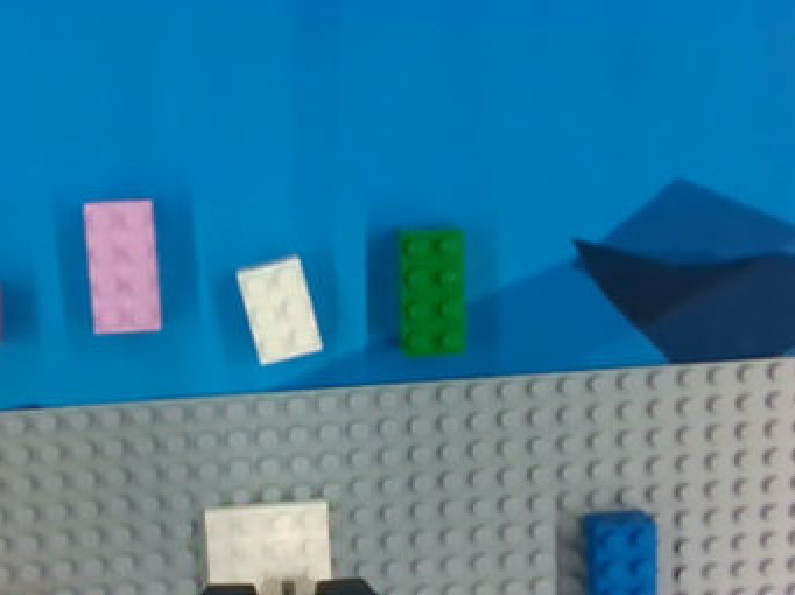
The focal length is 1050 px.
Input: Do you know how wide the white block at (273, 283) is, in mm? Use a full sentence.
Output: Side to side, the width of the white block at (273, 283) is about 16mm.
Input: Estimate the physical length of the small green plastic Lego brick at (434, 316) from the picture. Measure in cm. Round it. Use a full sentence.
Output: The estimate for the length of the small green plastic Lego brick at (434, 316) is 3cm.
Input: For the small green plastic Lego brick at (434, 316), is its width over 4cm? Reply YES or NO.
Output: NO
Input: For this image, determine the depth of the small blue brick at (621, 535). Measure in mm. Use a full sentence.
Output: The small blue brick at (621, 535) is at a depth of 277mm.
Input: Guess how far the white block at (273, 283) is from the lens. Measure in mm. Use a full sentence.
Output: The camera sees the white block at (273, 283) at a depth of 259mm.
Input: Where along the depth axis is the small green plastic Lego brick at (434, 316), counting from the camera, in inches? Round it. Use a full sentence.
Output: The range from the camera to the small green plastic Lego brick at (434, 316) is 10in.
